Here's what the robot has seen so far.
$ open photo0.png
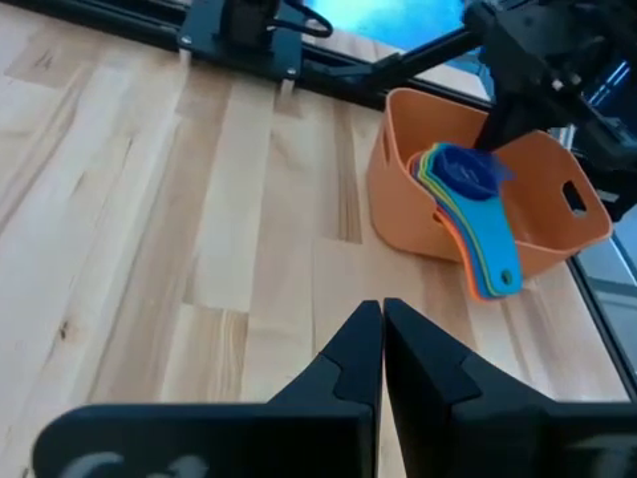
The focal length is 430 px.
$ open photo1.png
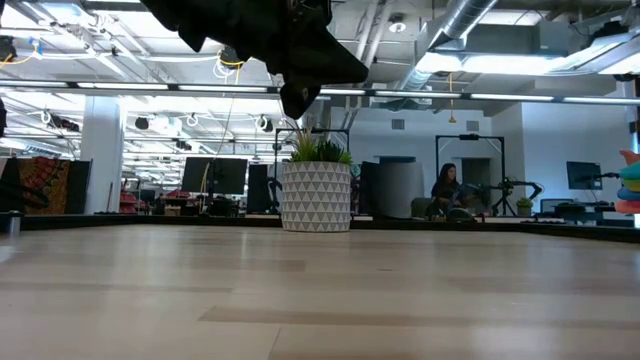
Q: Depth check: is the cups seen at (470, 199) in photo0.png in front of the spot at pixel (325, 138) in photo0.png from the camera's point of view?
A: Yes.
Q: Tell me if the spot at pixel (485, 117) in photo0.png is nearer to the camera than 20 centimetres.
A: No.
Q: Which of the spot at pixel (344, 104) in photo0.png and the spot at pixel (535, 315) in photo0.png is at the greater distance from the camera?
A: The spot at pixel (344, 104) in photo0.png.
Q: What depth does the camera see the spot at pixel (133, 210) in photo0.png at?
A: 34.6 centimetres.
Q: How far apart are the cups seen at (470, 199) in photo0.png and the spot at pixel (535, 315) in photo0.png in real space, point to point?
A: 15.4 centimetres.
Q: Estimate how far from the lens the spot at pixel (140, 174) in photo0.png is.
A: 37.3 centimetres.
